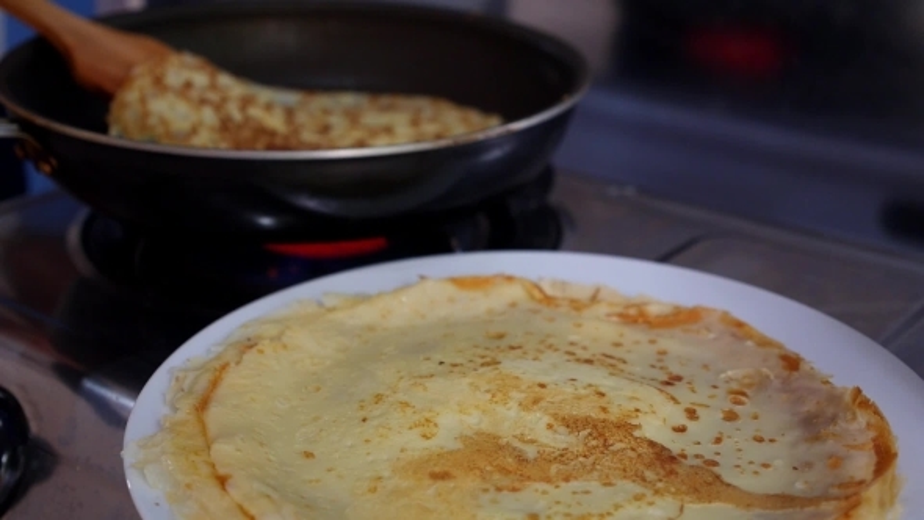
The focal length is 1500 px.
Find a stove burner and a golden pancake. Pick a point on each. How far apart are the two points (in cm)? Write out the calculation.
Stove burner: pixel (306, 259), depth ~ 68.4 cm
Golden pancake: pixel (271, 113), depth ~ 74.7 cm
Gap in the image plane ~ 7.6 cm
Depth gap = 74.7 - 68.4 = 6.3 cm
Total distance = sqrt(gap in the image plane**2 + depth gap**2) = sqrt(7.6**2 + 6.3**2) = 9.9 cm
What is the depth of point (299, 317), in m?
0.589
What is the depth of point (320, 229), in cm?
64.0
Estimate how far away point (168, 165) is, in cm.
60.8
